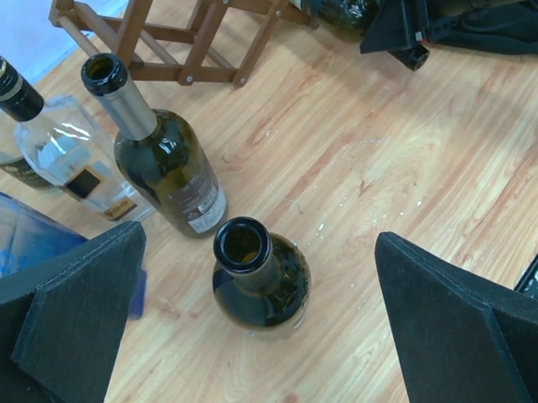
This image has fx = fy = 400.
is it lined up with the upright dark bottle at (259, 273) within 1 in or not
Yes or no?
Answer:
No
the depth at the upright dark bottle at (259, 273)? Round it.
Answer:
~8 in
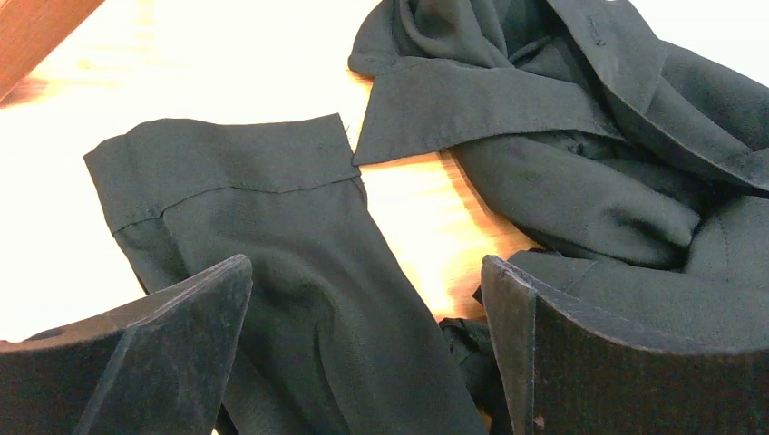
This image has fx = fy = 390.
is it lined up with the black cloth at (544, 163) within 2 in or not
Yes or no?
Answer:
No
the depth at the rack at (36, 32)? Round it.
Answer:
~6 in
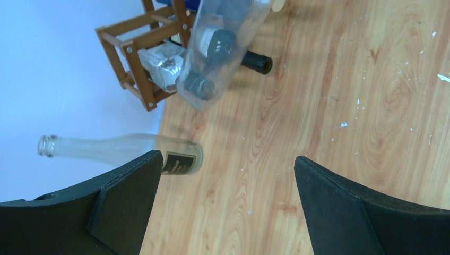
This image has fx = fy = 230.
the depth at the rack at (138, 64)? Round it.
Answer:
~14 in
